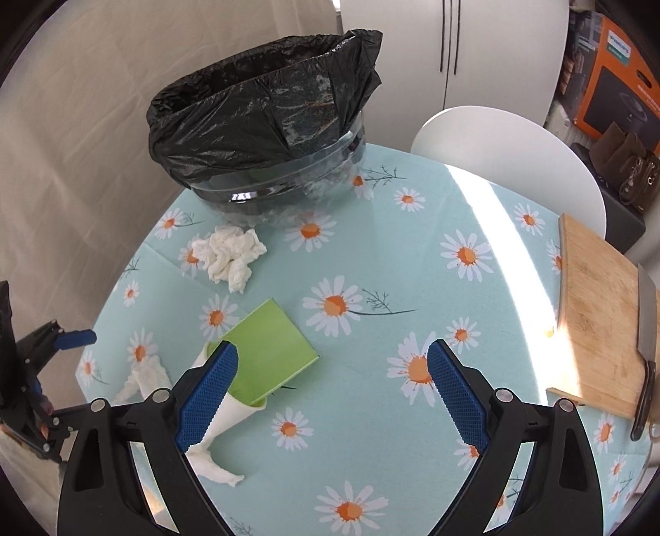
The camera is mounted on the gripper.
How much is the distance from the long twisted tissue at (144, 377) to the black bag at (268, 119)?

It's about 31.2 centimetres.

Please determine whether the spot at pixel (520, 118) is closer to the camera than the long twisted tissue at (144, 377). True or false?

False.

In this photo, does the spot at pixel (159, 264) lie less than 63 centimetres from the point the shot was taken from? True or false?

True.

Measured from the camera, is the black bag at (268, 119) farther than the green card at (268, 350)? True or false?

False.

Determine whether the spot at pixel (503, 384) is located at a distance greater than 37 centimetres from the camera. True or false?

False.

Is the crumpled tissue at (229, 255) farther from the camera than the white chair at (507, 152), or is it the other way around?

That would be the white chair.

